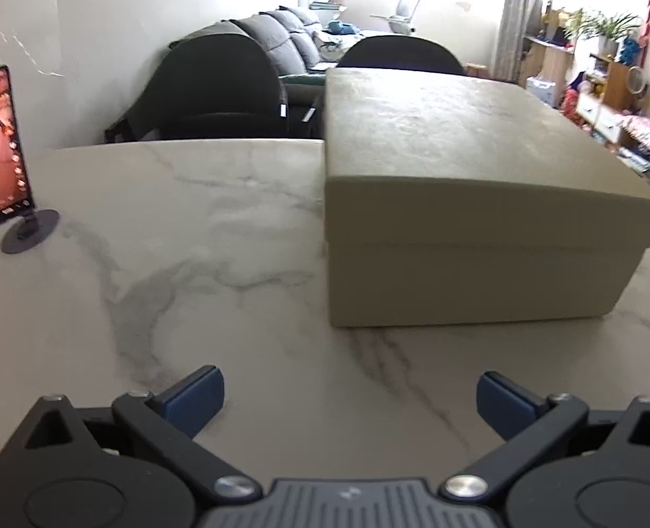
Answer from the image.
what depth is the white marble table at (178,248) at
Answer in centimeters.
The depth is 35.3 centimeters.

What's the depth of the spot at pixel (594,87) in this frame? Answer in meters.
Roughly 2.538 meters from the viewpoint.

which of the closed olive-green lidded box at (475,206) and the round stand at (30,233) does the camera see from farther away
That's the round stand.

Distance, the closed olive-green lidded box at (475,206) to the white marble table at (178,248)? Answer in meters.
My estimate is 0.264 meters.

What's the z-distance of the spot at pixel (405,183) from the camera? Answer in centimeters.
The depth is 20.3 centimeters.

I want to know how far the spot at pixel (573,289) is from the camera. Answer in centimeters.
Its depth is about 25.6 centimeters.

